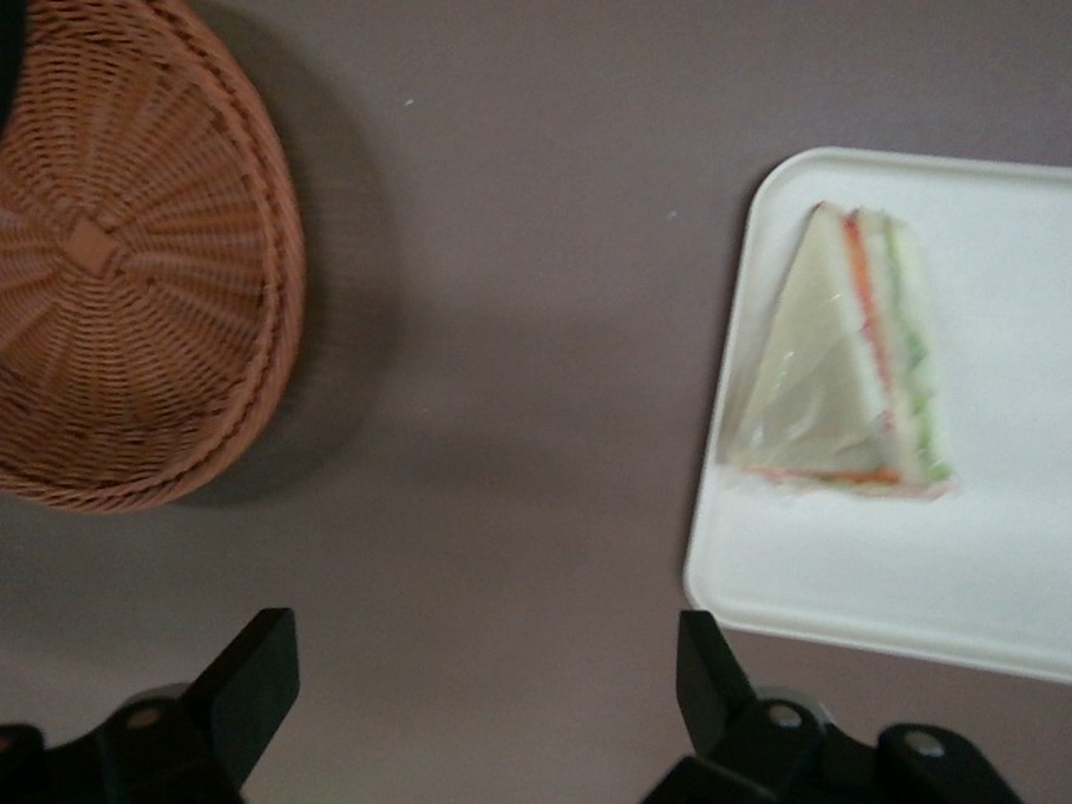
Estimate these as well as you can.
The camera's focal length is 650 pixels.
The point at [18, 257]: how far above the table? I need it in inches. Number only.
0.6
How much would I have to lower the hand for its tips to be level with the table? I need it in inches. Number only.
8.5
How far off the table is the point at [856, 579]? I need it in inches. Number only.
0.0
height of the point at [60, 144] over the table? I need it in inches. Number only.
0.6
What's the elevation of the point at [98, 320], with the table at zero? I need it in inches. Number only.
0.6
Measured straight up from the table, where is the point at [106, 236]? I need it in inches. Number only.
0.7
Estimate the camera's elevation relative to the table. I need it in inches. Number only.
14.1
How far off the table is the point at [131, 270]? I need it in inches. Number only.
0.7
